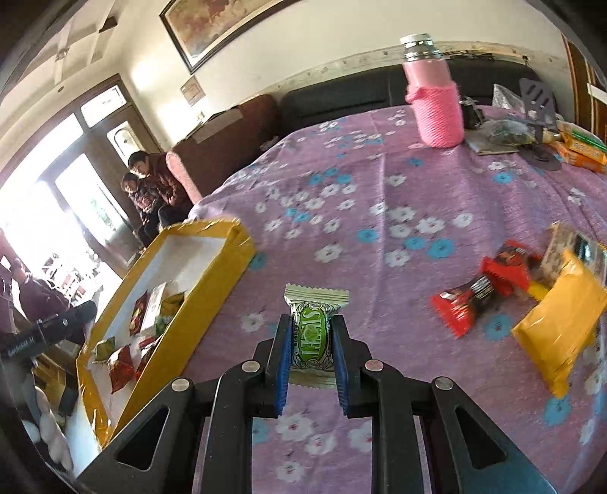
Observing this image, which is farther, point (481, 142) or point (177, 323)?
point (481, 142)

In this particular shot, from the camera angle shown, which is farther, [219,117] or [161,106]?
[161,106]

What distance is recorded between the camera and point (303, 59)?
124.0 cm

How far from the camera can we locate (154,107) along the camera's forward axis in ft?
6.81

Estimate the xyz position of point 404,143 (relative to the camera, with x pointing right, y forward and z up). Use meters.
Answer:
(0.166, 0.343, 0.203)

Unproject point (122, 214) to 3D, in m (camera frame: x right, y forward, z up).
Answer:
(-2.412, 2.278, 0.601)

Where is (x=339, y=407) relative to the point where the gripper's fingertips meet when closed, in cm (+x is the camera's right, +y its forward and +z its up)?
(1.9, 0.0, -5.8)

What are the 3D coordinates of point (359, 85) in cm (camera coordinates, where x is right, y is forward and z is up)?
(30.6, 109.9, 106.1)

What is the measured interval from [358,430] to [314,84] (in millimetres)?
1747

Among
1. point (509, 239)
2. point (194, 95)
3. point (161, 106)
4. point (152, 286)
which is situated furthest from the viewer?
point (161, 106)

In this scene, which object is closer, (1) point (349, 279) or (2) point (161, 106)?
(1) point (349, 279)

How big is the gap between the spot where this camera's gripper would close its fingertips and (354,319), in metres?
0.05

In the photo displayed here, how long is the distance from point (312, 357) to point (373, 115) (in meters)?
0.57

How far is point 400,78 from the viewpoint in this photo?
947mm

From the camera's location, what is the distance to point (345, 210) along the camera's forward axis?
10.42 inches

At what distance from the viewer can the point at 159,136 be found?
2.45 metres

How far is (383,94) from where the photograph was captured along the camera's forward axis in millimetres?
1063

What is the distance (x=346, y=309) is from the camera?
0.18 metres

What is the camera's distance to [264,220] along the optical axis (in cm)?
32.4

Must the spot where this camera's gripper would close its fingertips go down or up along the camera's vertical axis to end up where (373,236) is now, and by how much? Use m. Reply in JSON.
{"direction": "up", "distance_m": 0.061}

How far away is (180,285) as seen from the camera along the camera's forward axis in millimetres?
293

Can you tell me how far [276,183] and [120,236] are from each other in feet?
10.20

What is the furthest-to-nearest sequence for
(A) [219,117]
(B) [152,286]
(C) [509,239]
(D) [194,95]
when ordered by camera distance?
1. (D) [194,95]
2. (A) [219,117]
3. (B) [152,286]
4. (C) [509,239]

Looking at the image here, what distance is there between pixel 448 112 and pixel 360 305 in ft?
1.00

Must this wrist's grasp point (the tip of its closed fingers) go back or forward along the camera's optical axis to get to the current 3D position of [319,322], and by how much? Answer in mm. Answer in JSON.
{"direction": "back", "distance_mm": 23}

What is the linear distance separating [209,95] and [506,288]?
2614 millimetres

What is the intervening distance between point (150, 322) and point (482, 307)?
357mm
